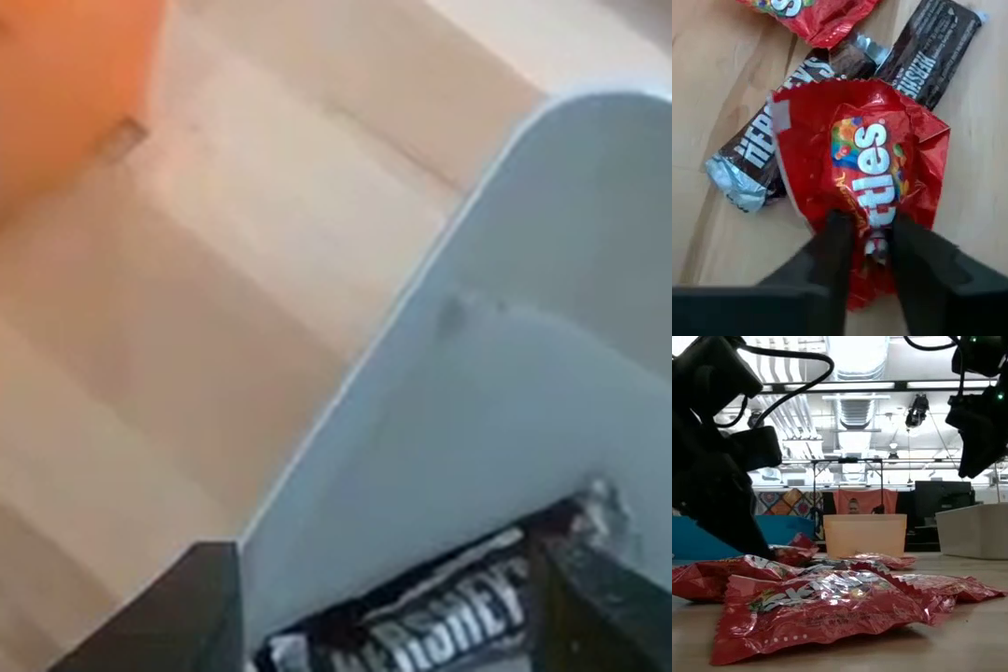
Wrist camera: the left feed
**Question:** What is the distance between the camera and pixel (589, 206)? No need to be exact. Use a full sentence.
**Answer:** From the viewpoint of this photo, pixel (589, 206) is 22cm away.

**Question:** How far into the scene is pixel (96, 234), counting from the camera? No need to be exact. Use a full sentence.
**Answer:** Pixel (96, 234) lies at roughly 26cm from the camera.

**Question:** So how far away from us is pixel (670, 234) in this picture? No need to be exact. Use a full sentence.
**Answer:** Relative to the camera, pixel (670, 234) sits at a depth of 22cm.

